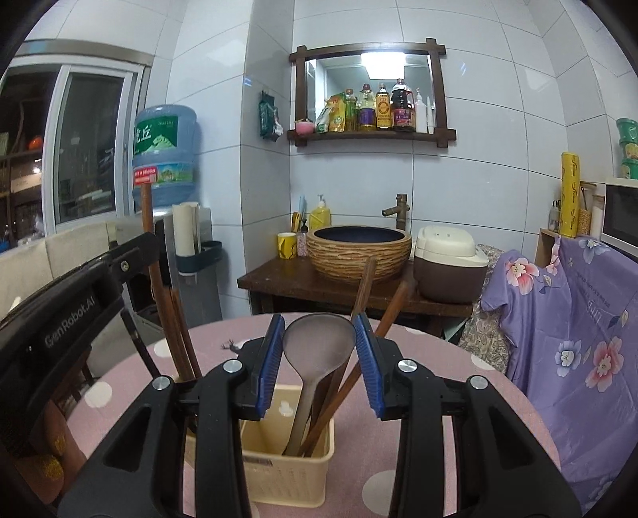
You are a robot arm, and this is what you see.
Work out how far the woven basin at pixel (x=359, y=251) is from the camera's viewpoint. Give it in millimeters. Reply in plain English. Looking through the camera, the woven basin at pixel (x=359, y=251) is about 717 millimeters away.
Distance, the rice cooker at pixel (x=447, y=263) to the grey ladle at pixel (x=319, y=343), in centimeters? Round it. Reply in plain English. The segment joining the rice cooker at pixel (x=447, y=263) and the grey ladle at pixel (x=319, y=343) has a length of 57 centimeters.
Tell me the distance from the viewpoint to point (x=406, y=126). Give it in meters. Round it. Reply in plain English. Point (x=406, y=126) sits 0.84 meters from the camera.
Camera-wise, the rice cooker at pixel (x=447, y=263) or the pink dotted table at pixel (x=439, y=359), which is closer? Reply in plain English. Between the rice cooker at pixel (x=447, y=263) and the pink dotted table at pixel (x=439, y=359), the lens is nearest to the pink dotted table.
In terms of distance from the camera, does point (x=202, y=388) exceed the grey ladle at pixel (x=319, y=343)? No.
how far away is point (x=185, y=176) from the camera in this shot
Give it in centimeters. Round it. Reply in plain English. From the lens, point (x=185, y=176) is about 77 centimeters away.
